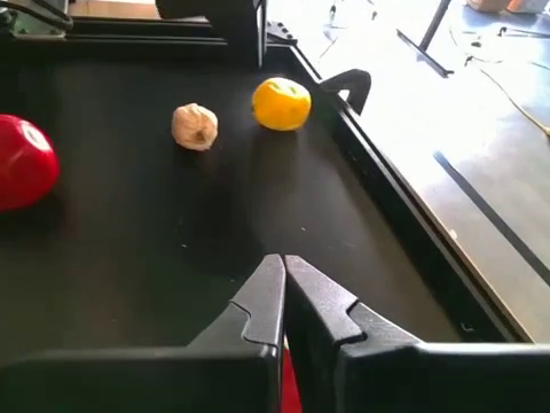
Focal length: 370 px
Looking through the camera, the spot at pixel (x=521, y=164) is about 218.4 cm away.
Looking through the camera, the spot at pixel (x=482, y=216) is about 179.3 cm away.
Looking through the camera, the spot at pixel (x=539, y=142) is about 241.0 cm away.
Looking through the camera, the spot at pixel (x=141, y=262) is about 25.8 cm away.
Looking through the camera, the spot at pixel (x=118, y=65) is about 43.4 cm away.
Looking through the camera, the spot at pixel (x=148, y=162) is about 33.0 cm away.
